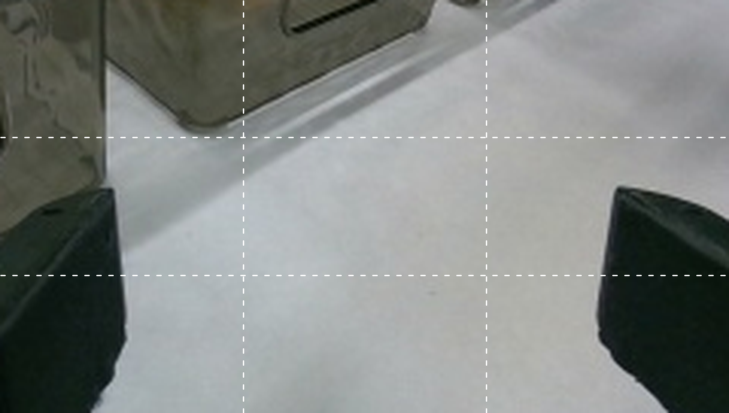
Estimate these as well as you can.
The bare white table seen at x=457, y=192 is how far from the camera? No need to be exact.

Close to 0.25 metres.

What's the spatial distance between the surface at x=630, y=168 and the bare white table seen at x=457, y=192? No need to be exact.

~0.09 metres

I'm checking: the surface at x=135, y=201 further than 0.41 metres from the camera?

No

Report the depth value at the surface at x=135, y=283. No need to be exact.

It's roughly 0.18 metres from the lens.

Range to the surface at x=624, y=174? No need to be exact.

Somewhere near 0.28 metres.

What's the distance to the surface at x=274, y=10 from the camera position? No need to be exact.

Maybe 0.22 metres.

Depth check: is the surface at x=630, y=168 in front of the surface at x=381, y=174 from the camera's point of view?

No

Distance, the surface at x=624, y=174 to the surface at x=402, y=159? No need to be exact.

I get 0.10 metres.

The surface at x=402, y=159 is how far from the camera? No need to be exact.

Somewhere near 0.25 metres.

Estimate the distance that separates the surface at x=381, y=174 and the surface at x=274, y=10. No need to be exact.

My estimate is 0.07 metres.

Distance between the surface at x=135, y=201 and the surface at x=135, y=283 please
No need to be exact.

About 0.03 metres, straight-line.

